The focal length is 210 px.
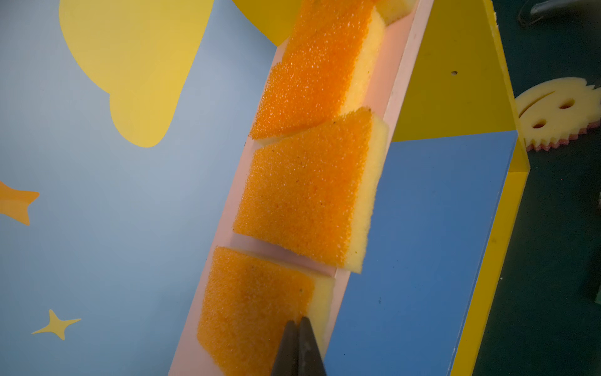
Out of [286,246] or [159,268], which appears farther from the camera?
[159,268]

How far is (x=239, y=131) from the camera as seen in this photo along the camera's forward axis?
358mm

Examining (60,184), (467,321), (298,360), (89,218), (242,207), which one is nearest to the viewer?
(298,360)

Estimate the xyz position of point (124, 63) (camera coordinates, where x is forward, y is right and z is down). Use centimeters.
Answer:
(26.0, -21.0, -16.9)

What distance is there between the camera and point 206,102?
1.042 feet

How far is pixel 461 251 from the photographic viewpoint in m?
0.283

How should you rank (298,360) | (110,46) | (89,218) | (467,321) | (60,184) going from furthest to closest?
(467,321) → (89,218) → (60,184) → (110,46) → (298,360)

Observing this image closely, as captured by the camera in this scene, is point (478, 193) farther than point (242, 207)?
Yes

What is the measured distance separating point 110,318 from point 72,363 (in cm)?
9.7

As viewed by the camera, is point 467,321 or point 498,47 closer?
point 498,47

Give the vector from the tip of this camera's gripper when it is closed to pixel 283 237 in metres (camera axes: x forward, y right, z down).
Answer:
(0.030, -0.007, -0.035)

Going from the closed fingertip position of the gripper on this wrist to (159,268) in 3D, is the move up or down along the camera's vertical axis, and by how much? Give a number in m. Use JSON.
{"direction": "down", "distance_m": 0.048}

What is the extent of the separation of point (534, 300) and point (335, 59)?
43.7 cm

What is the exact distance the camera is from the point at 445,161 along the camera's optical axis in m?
0.325

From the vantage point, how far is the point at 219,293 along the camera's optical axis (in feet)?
0.481

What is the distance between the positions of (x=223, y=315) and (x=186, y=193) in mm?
270

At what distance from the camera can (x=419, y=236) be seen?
12.84 inches

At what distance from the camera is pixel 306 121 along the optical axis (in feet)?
0.449

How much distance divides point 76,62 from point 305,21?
26.8cm

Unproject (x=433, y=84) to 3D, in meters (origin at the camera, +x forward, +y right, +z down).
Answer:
(0.251, 0.165, -0.139)

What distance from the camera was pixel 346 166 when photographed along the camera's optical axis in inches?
3.97

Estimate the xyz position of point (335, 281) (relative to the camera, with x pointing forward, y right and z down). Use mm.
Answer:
(100, 19, 32)

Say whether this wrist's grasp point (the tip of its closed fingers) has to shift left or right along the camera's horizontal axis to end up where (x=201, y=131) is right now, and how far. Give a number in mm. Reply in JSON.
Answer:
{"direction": "left", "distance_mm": 147}

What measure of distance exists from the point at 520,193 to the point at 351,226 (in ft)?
1.423

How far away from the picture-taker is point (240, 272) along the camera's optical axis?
13.3cm

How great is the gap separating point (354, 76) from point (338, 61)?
0.018 metres

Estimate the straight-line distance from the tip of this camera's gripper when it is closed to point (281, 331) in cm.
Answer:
0.8
